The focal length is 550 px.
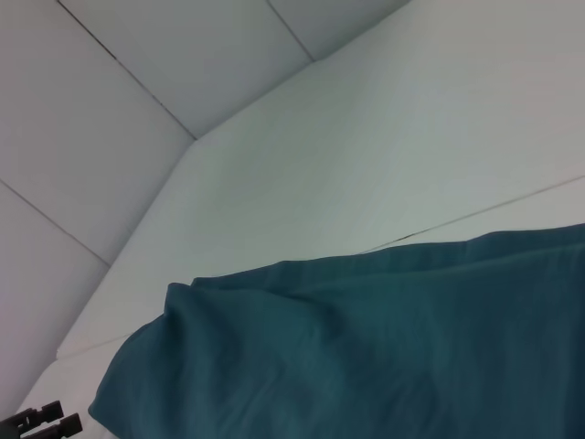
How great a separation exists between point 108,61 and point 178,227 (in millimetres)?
470

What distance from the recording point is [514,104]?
20.20 inches

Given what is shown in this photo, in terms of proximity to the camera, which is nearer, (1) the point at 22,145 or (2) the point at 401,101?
(2) the point at 401,101

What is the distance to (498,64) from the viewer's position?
0.583 metres

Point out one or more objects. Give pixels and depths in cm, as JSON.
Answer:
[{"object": "shirt", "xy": [366, 358], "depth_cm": 41.1}]

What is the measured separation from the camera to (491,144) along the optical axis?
49.3 centimetres

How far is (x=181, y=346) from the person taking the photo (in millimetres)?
627

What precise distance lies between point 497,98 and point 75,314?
32.27 inches

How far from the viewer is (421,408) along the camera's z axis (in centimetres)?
34.4

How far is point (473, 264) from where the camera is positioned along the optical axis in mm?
400

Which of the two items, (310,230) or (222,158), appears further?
(222,158)

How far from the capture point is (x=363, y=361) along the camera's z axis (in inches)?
16.22

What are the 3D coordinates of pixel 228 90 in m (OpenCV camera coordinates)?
(-0.147, -0.278, 1.170)

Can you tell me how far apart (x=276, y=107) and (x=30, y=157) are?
461 mm

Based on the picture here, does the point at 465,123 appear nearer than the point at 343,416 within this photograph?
No

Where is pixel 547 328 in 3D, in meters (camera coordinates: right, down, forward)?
(0.139, 0.059, 0.312)

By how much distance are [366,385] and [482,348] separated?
3.52 inches

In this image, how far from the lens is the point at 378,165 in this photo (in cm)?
61.1
